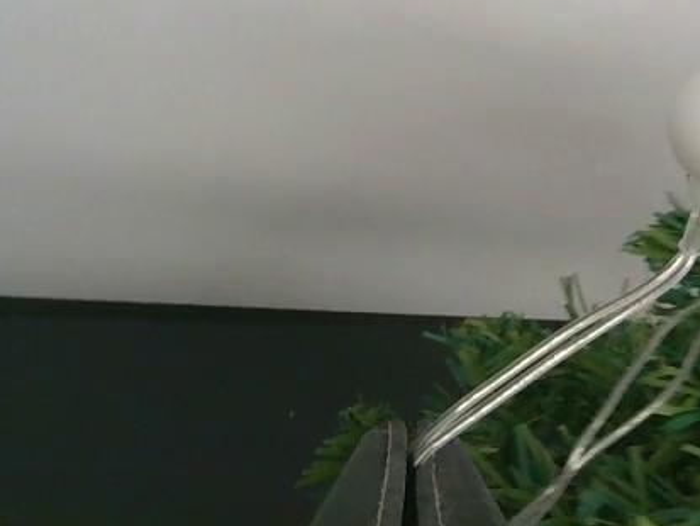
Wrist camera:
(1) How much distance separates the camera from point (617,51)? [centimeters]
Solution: 50.9
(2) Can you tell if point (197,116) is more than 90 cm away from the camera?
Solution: No
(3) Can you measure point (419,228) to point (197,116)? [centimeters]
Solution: 21.8
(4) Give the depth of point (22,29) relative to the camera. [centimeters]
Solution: 43.4
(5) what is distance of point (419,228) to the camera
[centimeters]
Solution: 60.0
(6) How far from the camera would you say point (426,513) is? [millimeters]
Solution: 69
